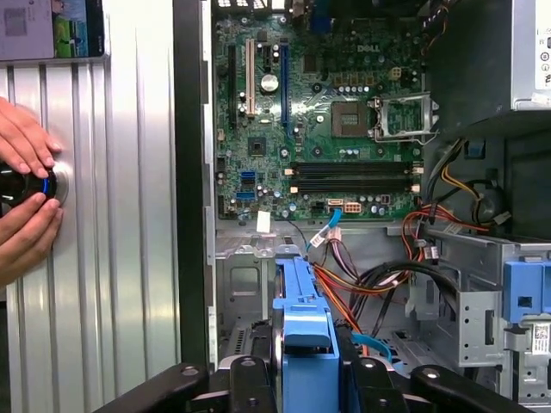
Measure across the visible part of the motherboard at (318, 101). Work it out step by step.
Real span: about 21.5 cm
Edge pixels: (318, 216), (319, 33)
Apparent span = sqrt((319 - 318)^2 + (216 - 33)^2) = 183 px
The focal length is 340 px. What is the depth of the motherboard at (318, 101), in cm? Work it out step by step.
Distance = focal length * real span / apparent span = 340 * 21.5 / 183 = 39.9 cm
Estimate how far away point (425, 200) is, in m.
0.402
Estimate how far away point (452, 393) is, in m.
0.096
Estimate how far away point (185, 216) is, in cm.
25.0
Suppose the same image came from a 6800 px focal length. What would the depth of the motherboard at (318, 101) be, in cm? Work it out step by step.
Distance = focal length * real span / apparent span = 6800 * 21.5 / 183 = 798.9 cm
